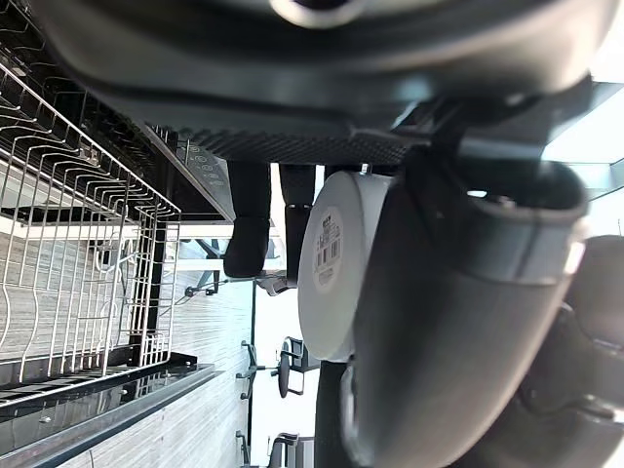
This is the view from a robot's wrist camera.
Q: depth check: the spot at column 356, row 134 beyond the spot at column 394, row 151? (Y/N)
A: N
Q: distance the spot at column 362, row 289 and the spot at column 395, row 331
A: ~0.016 m
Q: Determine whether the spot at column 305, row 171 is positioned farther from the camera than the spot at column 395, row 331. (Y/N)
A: Y
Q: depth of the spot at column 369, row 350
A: ~0.063 m
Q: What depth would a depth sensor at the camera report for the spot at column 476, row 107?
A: ~0.047 m
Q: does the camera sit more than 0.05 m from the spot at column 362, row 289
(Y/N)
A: Y
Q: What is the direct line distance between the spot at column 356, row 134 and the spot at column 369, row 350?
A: ~0.047 m
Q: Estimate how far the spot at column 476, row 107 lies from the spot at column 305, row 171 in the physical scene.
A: ~0.099 m
